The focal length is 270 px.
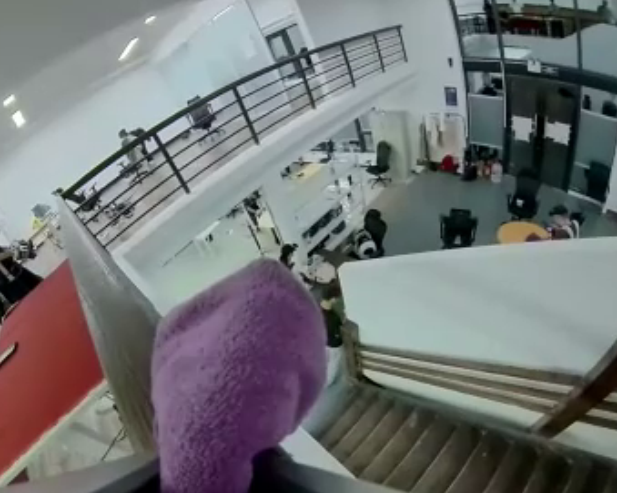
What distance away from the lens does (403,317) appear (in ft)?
7.942

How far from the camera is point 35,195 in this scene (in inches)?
181.28

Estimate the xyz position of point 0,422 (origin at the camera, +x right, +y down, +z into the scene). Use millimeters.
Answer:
(-837, 464, 341)

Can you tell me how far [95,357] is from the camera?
1.597ft

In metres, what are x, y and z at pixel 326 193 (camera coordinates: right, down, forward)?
(0.342, -0.966, 5.350)

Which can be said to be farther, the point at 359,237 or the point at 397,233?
the point at 397,233

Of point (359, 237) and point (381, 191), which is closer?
point (359, 237)

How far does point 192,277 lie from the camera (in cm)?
620.2

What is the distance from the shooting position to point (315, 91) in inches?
184.18

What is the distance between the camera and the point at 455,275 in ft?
5.997

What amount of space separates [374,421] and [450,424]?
82.9 cm

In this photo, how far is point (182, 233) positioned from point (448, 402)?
3.307 meters

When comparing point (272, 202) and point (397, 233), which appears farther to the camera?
point (397, 233)

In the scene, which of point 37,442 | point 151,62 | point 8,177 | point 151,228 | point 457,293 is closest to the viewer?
point 37,442

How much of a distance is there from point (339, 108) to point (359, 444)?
4.628 metres

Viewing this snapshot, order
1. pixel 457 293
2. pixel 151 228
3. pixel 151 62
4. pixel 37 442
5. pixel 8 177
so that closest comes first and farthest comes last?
pixel 37 442
pixel 457 293
pixel 151 228
pixel 8 177
pixel 151 62

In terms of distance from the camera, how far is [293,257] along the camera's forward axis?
4.720 meters

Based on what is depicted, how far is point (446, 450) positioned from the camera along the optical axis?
6.562 feet

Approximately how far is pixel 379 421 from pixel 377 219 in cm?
305.8

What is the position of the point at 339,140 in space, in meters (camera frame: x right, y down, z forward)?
(1.058, -3.344, 9.195)

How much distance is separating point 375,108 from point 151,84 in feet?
19.004

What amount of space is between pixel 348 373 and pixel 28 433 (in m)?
3.617

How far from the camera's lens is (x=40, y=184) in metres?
4.677
